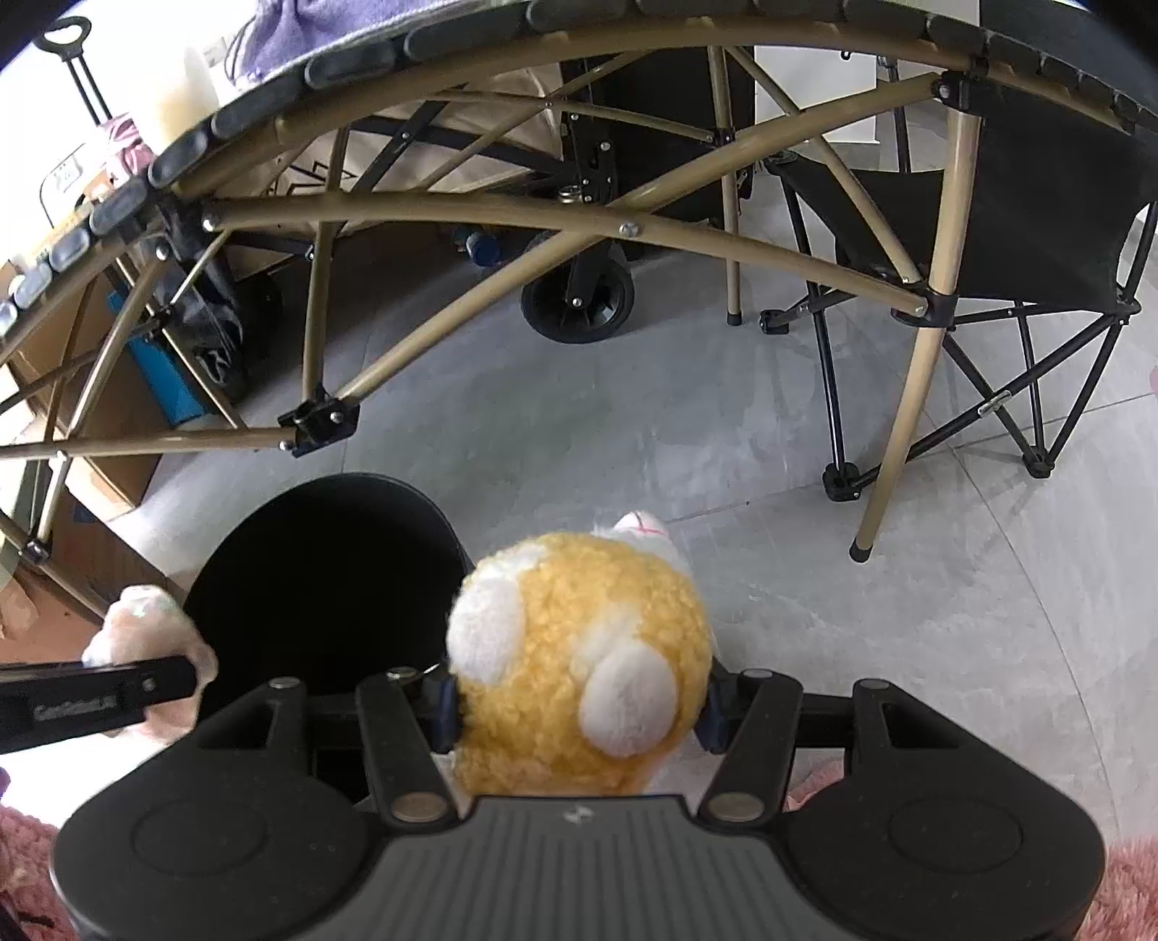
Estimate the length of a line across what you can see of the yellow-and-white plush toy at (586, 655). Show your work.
Actual span: about 5.1 cm
Opposite edges: (450, 663), (710, 649)
Apparent span = sqrt((710 - 450)^2 + (663 - 649)^2) = 260 px
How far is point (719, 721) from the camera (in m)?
0.094
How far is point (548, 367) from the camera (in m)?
0.775
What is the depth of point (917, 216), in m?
0.431
